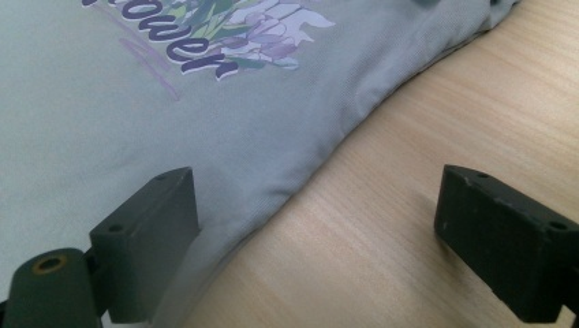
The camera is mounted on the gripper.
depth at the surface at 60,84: 5.3 inches
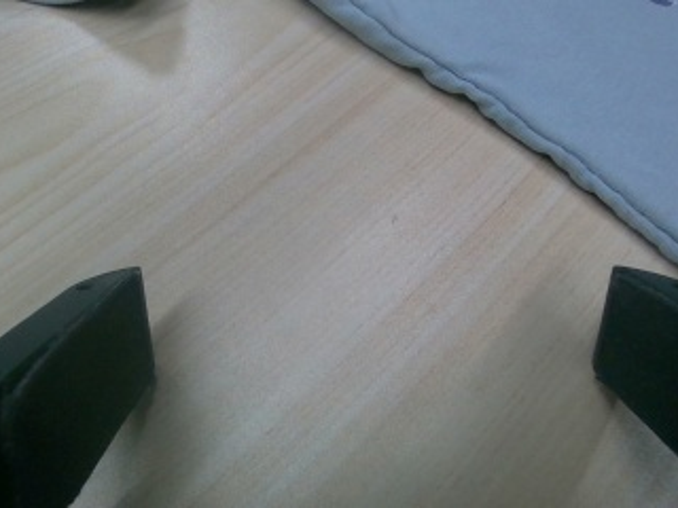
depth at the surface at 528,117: 5.0 inches
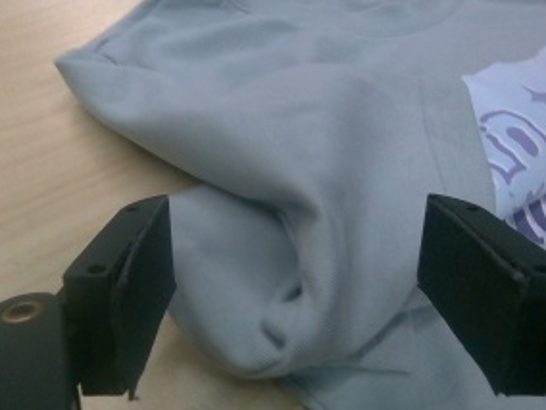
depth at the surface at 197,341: 4.2 inches
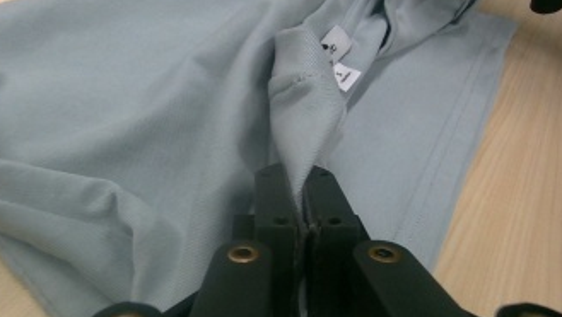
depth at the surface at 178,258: 4.4 inches
